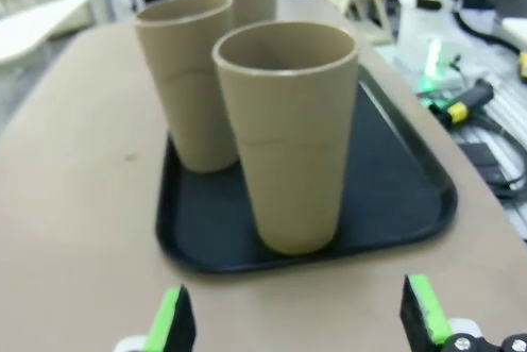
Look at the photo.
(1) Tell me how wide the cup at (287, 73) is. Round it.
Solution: 0.07 m.
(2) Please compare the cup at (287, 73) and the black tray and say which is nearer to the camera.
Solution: The cup.
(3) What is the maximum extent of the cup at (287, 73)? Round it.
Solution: 0.16 m.
